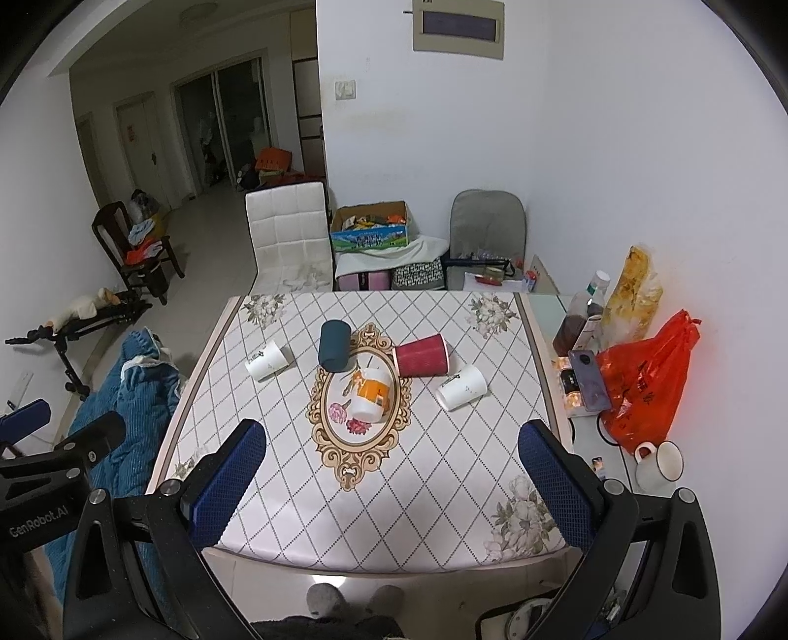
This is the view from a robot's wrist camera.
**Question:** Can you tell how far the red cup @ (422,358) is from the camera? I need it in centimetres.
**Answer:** 61.8 centimetres

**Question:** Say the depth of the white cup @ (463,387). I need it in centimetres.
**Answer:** 57.6 centimetres

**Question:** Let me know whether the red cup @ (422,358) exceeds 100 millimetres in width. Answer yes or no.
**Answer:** no

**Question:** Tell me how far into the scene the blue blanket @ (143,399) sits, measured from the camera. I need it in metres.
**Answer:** 0.825 metres

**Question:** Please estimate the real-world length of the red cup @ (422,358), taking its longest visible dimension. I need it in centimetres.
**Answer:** 11.1 centimetres

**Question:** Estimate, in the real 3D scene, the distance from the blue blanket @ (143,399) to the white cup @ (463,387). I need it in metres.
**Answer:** 1.091 metres

